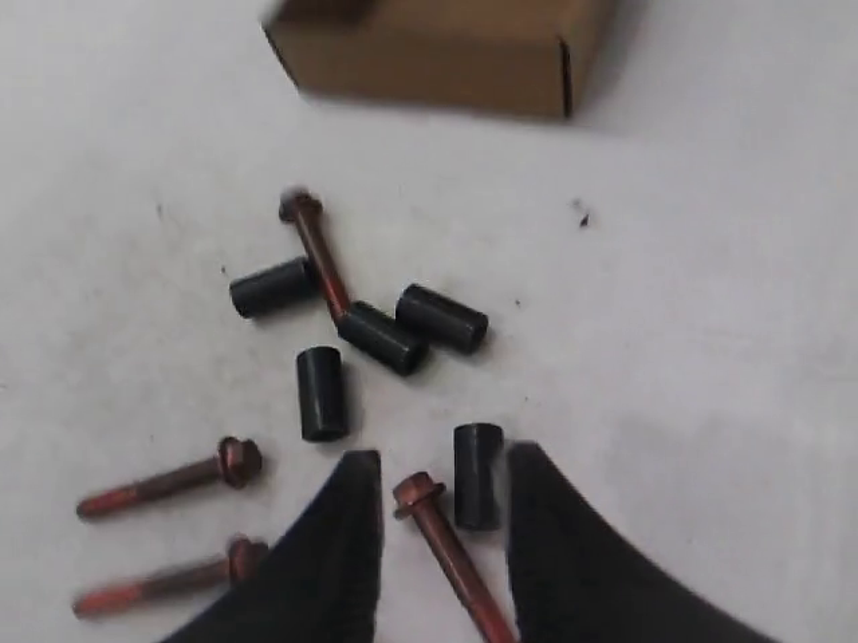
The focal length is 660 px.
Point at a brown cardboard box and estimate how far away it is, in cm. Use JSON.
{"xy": [540, 70], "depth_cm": 20.7}
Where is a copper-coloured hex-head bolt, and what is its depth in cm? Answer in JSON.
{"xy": [236, 462], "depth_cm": 19.5}
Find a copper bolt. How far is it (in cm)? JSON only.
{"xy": [416, 494], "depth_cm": 18.1}
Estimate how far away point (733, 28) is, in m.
0.222
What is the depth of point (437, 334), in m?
0.201
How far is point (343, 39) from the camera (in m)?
0.219
